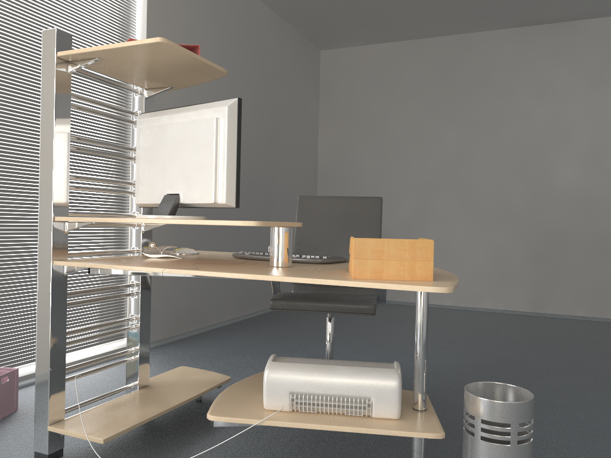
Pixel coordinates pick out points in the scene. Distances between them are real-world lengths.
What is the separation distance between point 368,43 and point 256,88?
1.84 metres

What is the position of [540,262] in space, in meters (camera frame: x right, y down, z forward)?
(2.42, 0.34, 5.43)

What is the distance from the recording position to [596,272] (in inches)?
206

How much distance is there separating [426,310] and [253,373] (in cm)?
166

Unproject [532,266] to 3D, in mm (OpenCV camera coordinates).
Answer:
(2346, 385, 5467)

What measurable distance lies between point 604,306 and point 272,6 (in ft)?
14.4

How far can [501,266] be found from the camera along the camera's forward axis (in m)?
5.58

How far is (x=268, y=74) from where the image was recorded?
17.1ft

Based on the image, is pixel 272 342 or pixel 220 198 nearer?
pixel 220 198

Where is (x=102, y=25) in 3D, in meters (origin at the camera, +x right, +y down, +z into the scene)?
(-1.27, -1.27, 3.30)

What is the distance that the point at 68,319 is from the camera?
3119mm

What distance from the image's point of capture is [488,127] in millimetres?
5641

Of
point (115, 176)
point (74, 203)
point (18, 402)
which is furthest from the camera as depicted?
point (115, 176)

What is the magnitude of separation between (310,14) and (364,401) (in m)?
4.54

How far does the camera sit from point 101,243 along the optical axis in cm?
334

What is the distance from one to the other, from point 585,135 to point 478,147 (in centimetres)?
101

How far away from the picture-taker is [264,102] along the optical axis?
5.13 meters

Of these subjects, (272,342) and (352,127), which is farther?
(352,127)

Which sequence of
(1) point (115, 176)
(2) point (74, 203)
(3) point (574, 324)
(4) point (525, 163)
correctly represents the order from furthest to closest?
(4) point (525, 163) → (3) point (574, 324) → (1) point (115, 176) → (2) point (74, 203)

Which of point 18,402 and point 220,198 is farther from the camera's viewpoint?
point 18,402

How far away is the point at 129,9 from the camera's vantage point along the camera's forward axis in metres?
3.52

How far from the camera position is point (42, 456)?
1916mm

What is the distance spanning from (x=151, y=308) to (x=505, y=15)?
432 centimetres
